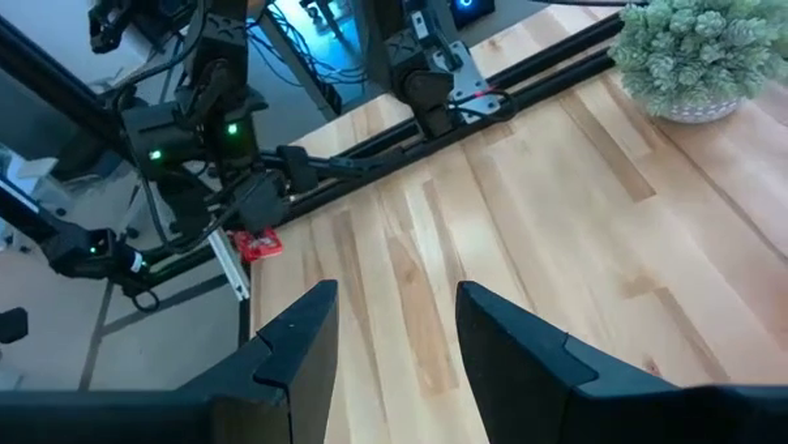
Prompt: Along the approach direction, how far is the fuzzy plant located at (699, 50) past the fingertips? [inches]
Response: Approx. 12.9 in.

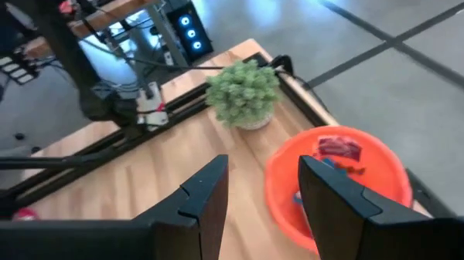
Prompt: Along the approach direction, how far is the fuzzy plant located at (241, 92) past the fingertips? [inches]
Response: Approx. 14.5 in.

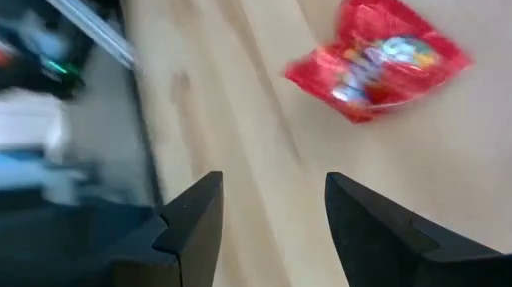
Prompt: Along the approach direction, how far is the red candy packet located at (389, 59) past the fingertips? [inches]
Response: Approx. 2.6 in.

